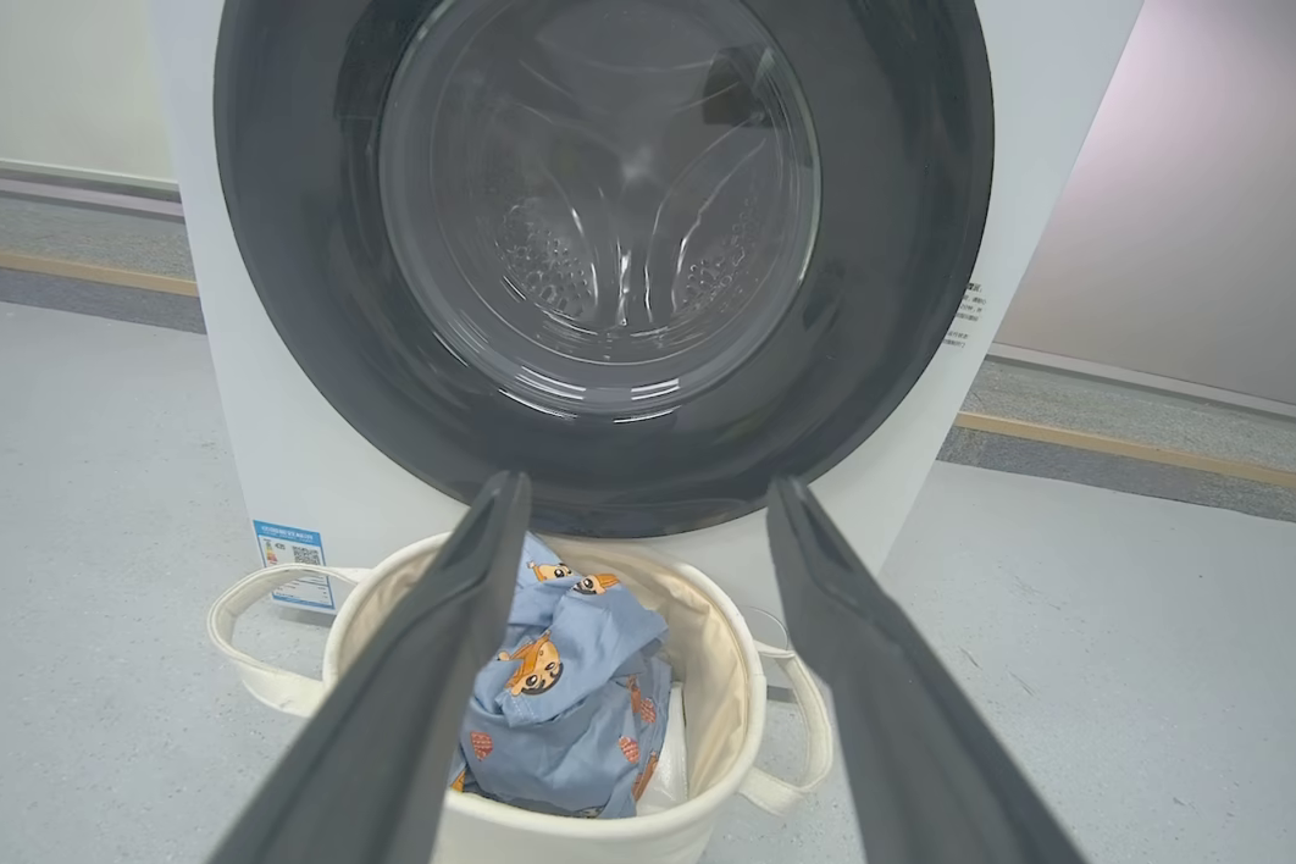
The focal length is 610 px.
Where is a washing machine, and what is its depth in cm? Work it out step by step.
Position in the image: (613, 239)
Opposite edges: (204, 307), (1004, 307)
Size in pixels = 1004 − 204 = 800 px
True size ≈ 61.2 cm
Distance from the camera = focal length × true size / size in pixels = 610 × 61.2 / 800 = 46.7 cm
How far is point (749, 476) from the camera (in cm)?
47.2
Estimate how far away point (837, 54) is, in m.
0.343
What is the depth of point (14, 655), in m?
0.596
